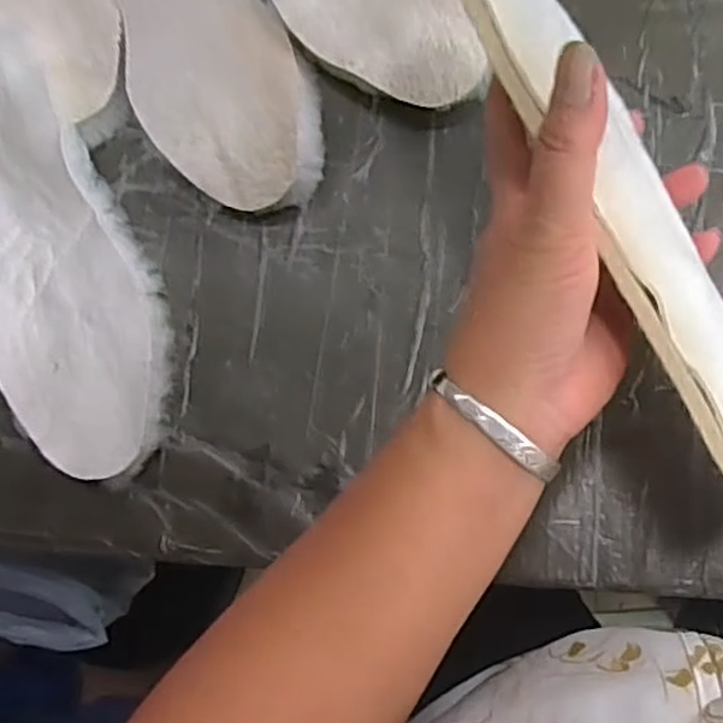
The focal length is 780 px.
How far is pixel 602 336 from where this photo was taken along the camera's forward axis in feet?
0.935

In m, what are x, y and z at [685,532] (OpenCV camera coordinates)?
(0.161, 0.085, 0.359)

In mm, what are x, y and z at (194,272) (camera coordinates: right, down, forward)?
(-92, -49, 482)

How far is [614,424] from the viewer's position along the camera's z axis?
0.379 meters

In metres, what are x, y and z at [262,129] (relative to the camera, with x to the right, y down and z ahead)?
(-0.050, -0.127, 0.463)

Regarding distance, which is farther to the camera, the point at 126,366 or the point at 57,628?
the point at 57,628

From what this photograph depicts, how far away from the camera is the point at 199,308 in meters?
0.476

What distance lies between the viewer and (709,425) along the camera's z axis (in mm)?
256

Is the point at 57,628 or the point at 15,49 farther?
the point at 57,628

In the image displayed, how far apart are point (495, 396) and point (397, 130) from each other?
245 millimetres

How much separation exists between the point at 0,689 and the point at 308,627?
1020mm

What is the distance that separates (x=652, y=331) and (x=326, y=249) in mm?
235

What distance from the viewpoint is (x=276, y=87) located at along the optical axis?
18.43 inches

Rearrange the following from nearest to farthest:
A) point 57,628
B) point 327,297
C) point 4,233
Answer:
point 327,297
point 4,233
point 57,628

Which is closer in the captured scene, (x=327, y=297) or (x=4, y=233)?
(x=327, y=297)

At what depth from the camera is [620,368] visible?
28.7 centimetres

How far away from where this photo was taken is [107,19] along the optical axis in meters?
0.522

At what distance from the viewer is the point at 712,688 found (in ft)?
0.822

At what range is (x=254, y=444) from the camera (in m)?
0.441

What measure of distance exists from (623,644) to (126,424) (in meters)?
0.285

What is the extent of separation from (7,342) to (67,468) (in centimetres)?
8.5

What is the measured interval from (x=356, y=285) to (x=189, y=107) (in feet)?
0.467

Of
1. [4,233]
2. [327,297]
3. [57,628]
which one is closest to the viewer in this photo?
[327,297]
